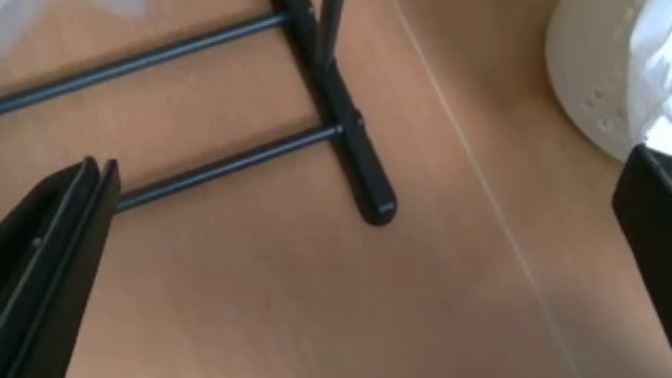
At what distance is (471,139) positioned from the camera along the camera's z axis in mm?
878

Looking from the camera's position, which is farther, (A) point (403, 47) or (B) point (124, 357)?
(A) point (403, 47)

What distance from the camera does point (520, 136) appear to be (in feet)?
2.906

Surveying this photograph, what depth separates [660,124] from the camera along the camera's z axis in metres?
0.584

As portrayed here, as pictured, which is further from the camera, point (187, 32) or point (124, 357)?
point (187, 32)

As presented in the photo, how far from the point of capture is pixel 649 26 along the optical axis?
0.571 m

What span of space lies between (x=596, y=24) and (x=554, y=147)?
0.643ft

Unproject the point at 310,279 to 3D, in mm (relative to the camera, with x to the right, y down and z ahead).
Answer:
(-30, 103, 800)

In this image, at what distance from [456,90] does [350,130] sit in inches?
6.41

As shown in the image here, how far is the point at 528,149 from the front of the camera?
0.881 metres

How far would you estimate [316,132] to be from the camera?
836 mm

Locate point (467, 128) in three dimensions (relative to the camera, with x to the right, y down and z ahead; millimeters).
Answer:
(164, -76, 882)

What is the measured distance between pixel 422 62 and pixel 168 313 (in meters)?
0.446

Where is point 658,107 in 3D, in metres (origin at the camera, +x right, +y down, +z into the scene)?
(0.263, -0.067, 0.577)

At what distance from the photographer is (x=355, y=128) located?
83.3 cm

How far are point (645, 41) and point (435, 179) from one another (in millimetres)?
329

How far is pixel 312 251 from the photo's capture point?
0.811 m

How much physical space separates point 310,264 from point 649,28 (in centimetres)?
42.6

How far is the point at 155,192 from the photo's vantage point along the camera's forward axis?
2.622ft

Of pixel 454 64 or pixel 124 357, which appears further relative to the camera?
pixel 454 64

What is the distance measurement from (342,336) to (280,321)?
0.233ft
